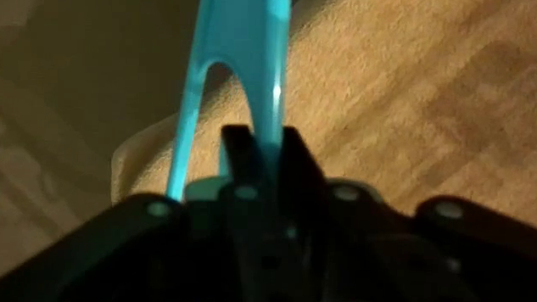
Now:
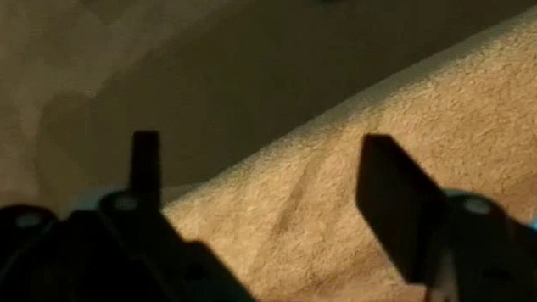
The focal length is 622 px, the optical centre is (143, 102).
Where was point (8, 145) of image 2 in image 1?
out of view
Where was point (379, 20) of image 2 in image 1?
out of view
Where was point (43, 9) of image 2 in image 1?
out of view
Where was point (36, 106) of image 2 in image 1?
out of view
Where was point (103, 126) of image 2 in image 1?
[44, 48]
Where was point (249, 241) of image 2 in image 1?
hidden
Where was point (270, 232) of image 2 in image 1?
hidden
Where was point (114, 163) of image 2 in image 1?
[65, 78]
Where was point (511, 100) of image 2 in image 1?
out of view
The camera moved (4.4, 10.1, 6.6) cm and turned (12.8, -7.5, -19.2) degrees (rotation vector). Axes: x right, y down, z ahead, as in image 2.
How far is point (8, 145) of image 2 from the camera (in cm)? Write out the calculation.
In image 1: out of view, so can't triangulate
Depth ≈ 145.6 cm
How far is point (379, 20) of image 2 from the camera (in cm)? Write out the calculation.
In image 1: out of view, so can't triangulate
Depth ≈ 114.3 cm
